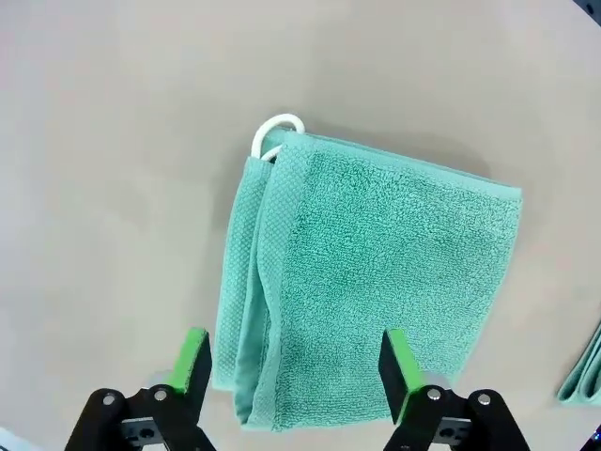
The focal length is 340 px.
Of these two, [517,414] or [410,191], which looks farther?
[517,414]

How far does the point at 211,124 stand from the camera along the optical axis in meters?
0.18

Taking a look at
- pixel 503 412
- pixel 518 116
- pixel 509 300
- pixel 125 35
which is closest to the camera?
pixel 503 412

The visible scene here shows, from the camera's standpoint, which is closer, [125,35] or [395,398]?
[395,398]

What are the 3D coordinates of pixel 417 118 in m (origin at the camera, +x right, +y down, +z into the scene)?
(0.069, -0.068, 0.187)

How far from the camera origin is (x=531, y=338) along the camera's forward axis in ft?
0.82

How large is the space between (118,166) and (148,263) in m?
0.07

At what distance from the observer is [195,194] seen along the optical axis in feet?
0.63

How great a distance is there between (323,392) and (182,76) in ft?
0.67

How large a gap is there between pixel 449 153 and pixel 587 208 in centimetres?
15.4

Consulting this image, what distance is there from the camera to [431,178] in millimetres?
176

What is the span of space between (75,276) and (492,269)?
0.948ft

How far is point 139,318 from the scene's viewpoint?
0.22m

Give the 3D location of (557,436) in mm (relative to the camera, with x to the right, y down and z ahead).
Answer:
(380, 302, 331)

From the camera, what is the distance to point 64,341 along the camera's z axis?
8.71 inches

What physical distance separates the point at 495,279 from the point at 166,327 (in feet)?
0.76

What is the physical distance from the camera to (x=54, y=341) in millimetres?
221

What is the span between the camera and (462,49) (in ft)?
0.57

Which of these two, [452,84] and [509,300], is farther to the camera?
[509,300]

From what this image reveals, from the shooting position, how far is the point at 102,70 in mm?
165

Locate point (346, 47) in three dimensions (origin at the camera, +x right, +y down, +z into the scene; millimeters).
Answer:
(25, -105, 172)

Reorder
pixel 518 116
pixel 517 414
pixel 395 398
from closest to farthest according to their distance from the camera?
1. pixel 395 398
2. pixel 518 116
3. pixel 517 414

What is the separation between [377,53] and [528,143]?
124 millimetres
